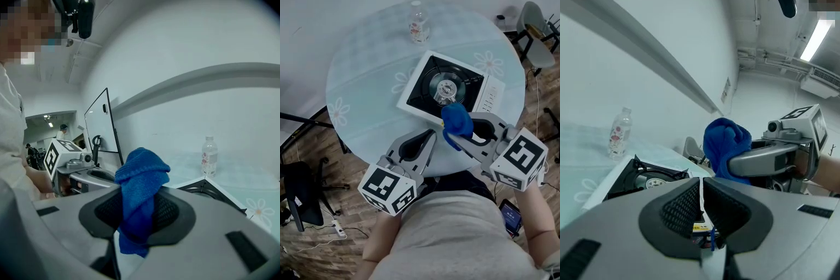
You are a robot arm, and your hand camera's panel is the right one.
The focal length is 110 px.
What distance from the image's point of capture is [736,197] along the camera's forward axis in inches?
2.75

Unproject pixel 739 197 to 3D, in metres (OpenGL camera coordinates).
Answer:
(0.027, -0.040, -0.069)

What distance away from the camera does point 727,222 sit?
7.4 cm

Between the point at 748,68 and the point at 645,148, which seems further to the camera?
the point at 748,68

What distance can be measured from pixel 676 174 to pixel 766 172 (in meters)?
0.290

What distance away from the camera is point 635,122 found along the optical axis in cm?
84.7

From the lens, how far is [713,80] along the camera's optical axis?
61.00 inches

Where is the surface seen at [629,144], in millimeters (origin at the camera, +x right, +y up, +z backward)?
(-442, -38, -606)

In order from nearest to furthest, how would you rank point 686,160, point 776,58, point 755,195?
point 755,195 → point 686,160 → point 776,58

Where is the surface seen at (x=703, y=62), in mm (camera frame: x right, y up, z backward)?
(41, 949, -1109)

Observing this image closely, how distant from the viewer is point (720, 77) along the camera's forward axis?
174.2 centimetres

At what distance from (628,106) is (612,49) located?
430mm

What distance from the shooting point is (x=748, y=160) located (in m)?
0.113

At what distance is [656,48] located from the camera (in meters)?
0.633

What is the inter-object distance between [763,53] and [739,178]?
2754mm

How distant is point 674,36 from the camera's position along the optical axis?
61.5cm

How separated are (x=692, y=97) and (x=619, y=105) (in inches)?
40.48

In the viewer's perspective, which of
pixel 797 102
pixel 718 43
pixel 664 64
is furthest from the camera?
pixel 797 102

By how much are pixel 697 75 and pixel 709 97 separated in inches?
21.33

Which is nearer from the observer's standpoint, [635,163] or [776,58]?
[635,163]

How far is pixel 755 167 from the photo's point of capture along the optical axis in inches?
4.46

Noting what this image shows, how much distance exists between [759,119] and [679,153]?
7.332 ft
